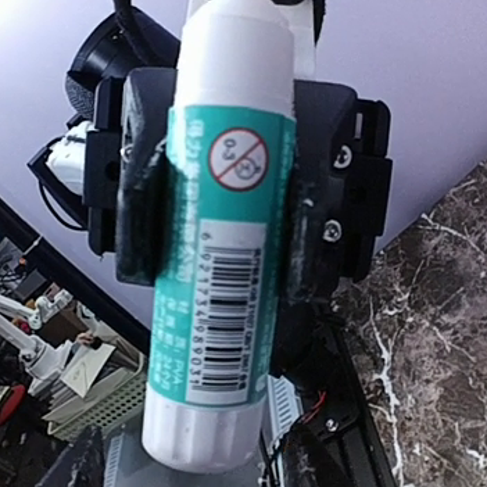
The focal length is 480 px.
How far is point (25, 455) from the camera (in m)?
2.93
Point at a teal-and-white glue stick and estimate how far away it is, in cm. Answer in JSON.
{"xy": [231, 120], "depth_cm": 7.4}
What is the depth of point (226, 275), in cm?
7.7
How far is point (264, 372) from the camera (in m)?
0.09
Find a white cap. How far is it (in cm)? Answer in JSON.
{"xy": [237, 43], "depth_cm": 7.5}
